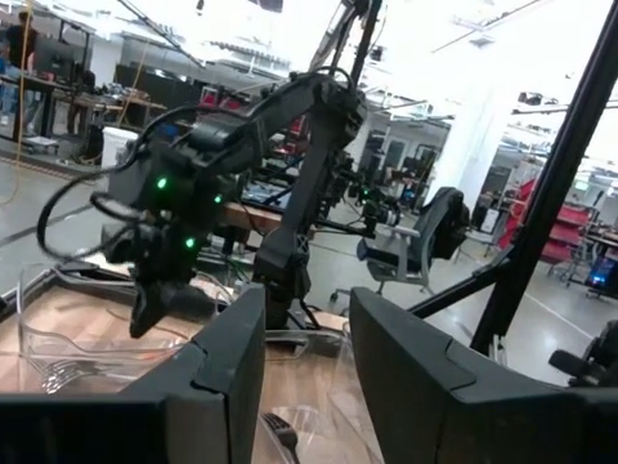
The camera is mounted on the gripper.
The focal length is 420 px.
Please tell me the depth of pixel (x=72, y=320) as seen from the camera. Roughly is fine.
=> ~0.6 m
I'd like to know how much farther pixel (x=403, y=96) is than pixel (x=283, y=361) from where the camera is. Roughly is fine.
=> ~4.6 m
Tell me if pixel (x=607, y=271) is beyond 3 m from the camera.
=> yes
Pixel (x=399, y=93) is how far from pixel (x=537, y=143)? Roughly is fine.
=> ~1.8 m
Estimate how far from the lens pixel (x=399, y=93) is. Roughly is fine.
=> ~5.2 m
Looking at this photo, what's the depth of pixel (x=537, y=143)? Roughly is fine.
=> ~5.4 m
